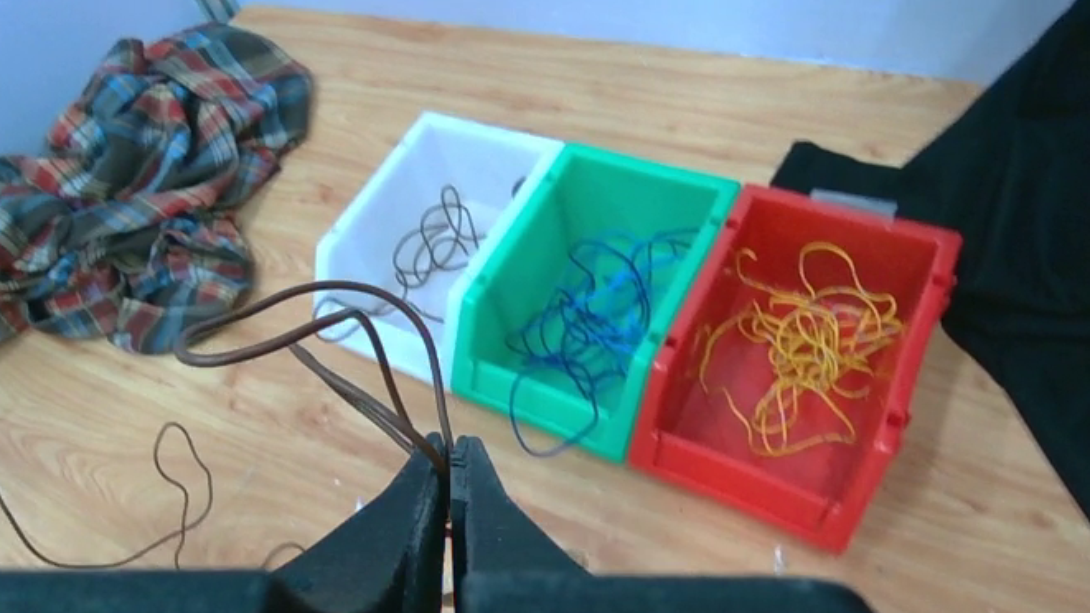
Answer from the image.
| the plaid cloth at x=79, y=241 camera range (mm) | 563 |
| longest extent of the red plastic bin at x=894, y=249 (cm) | 18 |
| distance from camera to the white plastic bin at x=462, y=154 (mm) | 533 |
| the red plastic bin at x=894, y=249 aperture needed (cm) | 12 |
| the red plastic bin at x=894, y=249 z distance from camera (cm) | 40 |
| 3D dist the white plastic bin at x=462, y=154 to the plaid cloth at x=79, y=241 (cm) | 31 |
